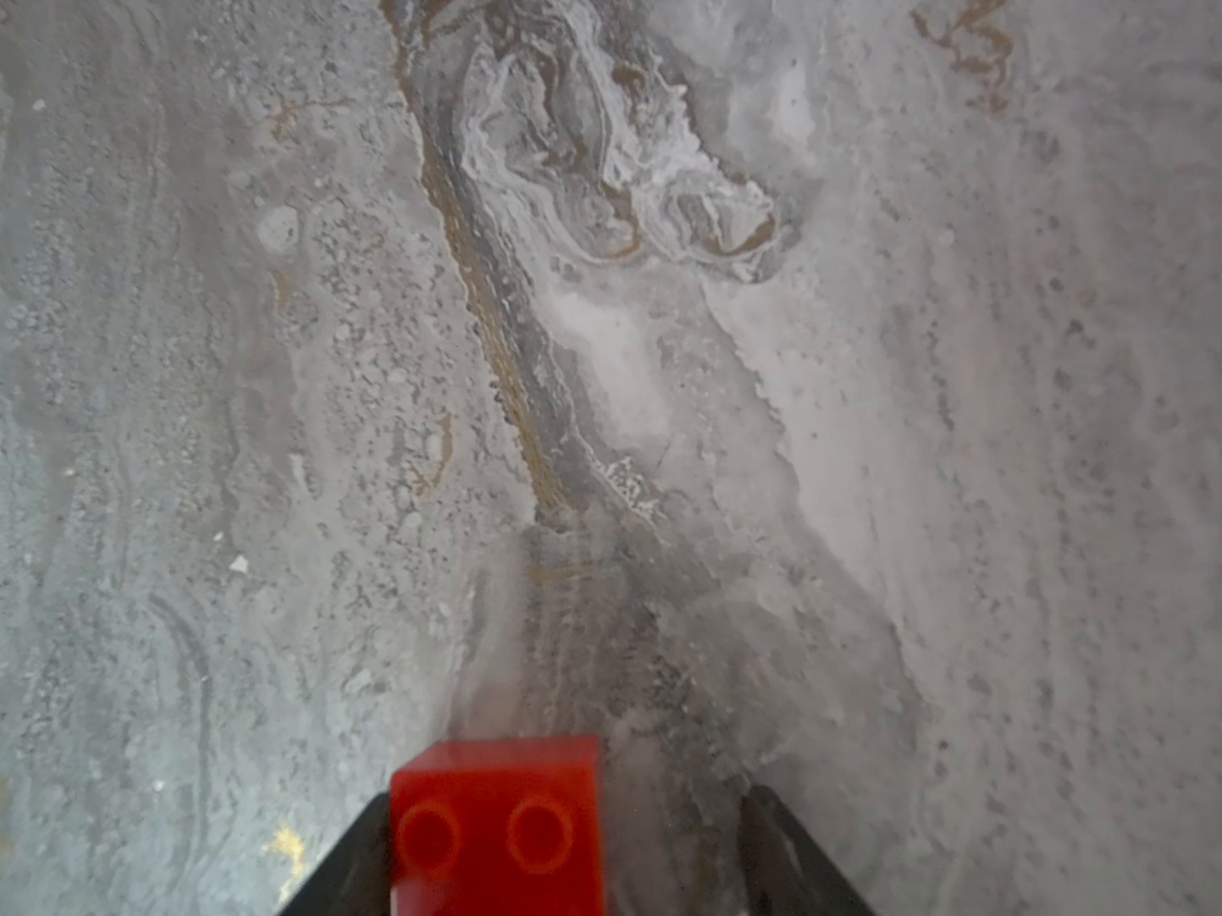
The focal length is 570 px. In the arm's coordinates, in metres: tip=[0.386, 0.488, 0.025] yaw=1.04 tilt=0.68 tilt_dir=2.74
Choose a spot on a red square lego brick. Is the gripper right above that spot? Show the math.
Red square lego brick: pixel (500, 879)
Spot straight below the gripper: (580, 824)
Error right in the image ≈ -0.009 m
Error up in the image ≈ -0.002 m
Image right, in the arm's axes = (cos(yaw), sin(yaw)) = (cos(1.04), sin(1.04)) = (0.506, 0.862)
Image up, in the arm's axes = (-sin(yaw), cos(yaw)) = (-0.862, 0.506)
Move = error right · image right + error up · image up = -0.009 · (0.506, 0.862) + (-0.002) · (-0.862, 0.506) = (-0.003, -0.009) m
Goal = tip + move = (0.386, 0.488) + (-0.003, -0.009) = (0.383, 0.479) m
Distance to move = √((-0.003)² + (-0.009)²) = 0.009 m
Lined up (within 0.02 m)? 0.009 < 0.02, so yes
